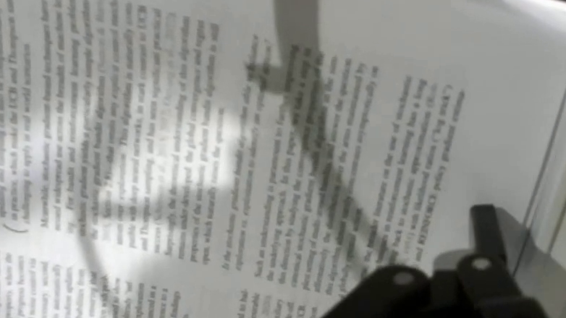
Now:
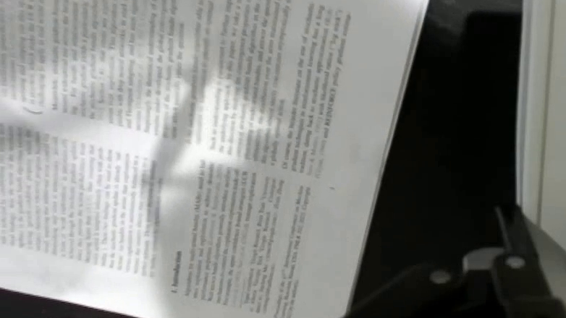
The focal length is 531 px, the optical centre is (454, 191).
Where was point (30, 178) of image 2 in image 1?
[11, 316]
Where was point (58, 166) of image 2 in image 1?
[48, 300]
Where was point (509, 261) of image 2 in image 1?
on the gripper
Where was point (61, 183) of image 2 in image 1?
out of view
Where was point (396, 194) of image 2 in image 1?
out of view
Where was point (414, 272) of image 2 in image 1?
on the gripper
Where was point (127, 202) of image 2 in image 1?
out of view
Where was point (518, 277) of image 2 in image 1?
on the gripper
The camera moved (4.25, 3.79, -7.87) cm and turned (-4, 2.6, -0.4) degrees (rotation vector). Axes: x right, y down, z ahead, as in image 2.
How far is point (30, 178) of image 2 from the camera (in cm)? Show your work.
Same point in image 1: (11, 316)
Lens distortion: small
With the camera's turn undone = (11, 316) rotated by (4, -2.6, 0.4) degrees = (-26, 278)
Shift in y = 278 − 178 = 100 px
Pixels from centre = 278 − 191 = 87 px
Depth = (focal length × move down − pixels from centre × move ahead) / shift = (531 × 3.79 − 87 × (-7.87)) / 100 = (2012.49 − (-684.69)) / 100 = 2697.18 / 100 = 27.0 cm
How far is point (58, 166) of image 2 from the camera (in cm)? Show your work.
Same point in image 1: (48, 300)
Lens distortion: small
With the camera's turn undone = (48, 300) rotated by (4, -2.6, 0.4) degrees = (13, 262)
Shift in y = 262 − 166 = 96 px
Pixels from centre = 262 − 191 = 71 px
Depth = (focal length × move down − pixels from centre × move ahead) / shift = (531 × 3.79 − 71 × (-7.87)) / 96 = (2012.49 − (-558.77)) / 96 = 2571.26 / 96 = 26.8 cm
